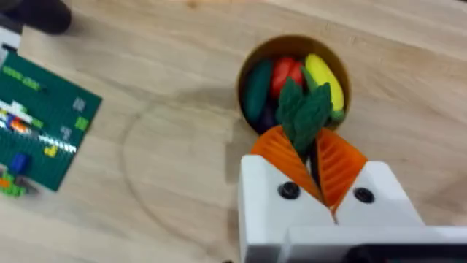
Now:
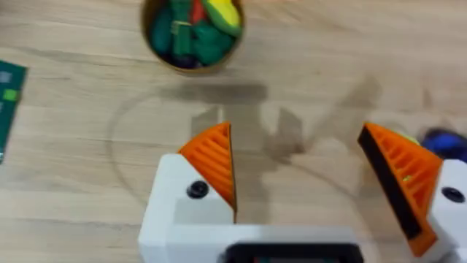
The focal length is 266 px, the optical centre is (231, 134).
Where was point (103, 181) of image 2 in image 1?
[152, 231]
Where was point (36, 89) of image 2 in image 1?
[106, 121]
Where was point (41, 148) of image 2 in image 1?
[97, 183]
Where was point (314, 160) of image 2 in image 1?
hidden
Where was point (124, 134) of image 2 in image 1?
[183, 185]
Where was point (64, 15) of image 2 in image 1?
[149, 52]
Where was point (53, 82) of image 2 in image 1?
[124, 118]
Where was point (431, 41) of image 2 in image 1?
out of view
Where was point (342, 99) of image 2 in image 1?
[427, 194]
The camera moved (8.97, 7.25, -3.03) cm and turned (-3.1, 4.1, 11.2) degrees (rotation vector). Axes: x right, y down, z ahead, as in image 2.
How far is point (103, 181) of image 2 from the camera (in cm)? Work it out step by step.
Same point in image 1: (152, 231)
Lens distortion: small
Corrected for the turn = (152, 231) rotated by (3.1, -4.1, -11.2) degrees = (152, 232)
Parallax in y = 232 - 181 = 51 px
Pixels from centre = 232 - 134 = 98 px
Depth = (focal length * move down - pixels from centre * move ahead) / parallax = (266 * 7.25 - 98 * (-3.03)) / 51 = (1928.5 - (-296.94)) / 51 = 2225.44 / 51 = 43.6 cm
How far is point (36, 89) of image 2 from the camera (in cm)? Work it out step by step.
Same point in image 1: (106, 121)
Lens distortion: small
Corrected for the turn = (106, 121) rotated by (3.1, -4.1, -11.2) degrees = (80, 133)
Parallax in x = 80 - 36 = 44 px
Pixels from centre = 80 - 231 = -151 px
Depth = (focal length * move right - pixels from centre * move ahead) / parallax = (266 * 8.97 - (-151) * (-3.03)) / 44 = (2386.02 - 457.53) / 44 = 1928.49 / 44 = 43.8 cm
